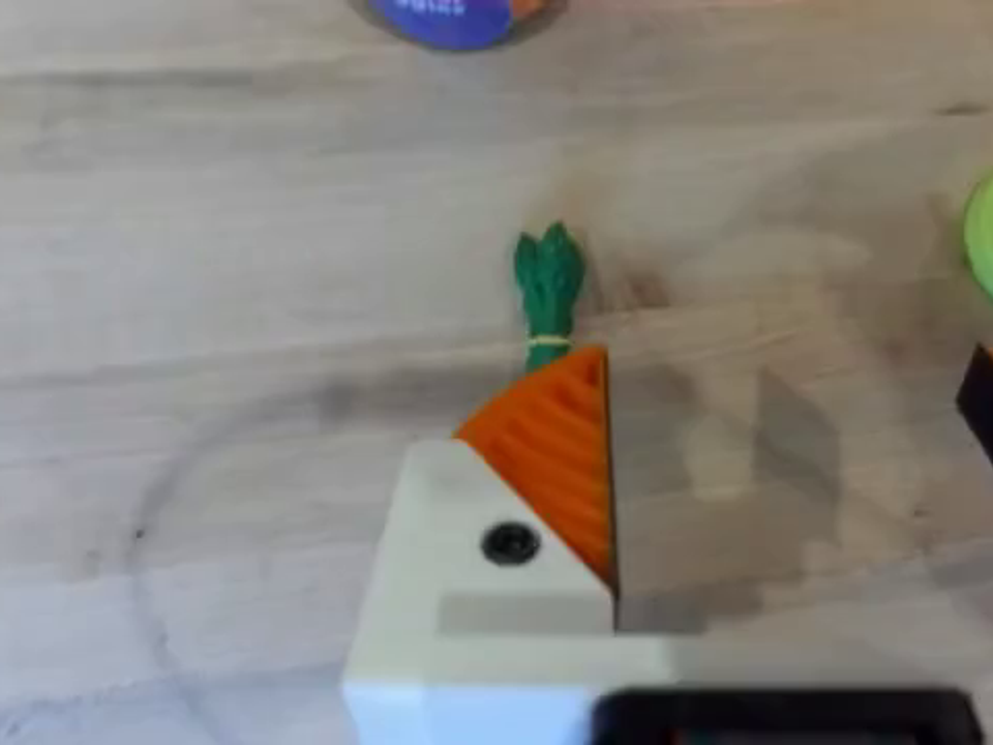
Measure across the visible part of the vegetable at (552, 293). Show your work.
Real size ≈ 3.1 cm
Edge pixels: (519, 298), (583, 290)
Size in pixels = √((583 - 519)² + (298 - 290)²) = 64 px
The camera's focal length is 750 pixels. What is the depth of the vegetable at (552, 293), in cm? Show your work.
Distance = focal length × real size / size in pixels = 750 × 3.1 / 64 = 36.3 cm
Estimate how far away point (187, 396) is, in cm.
34.0
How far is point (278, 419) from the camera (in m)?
0.34
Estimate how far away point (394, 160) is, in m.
0.38
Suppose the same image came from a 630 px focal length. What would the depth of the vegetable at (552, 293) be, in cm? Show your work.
Distance = focal length × real size / size in pixels = 630 × 3.1 / 64 = 30.5 cm
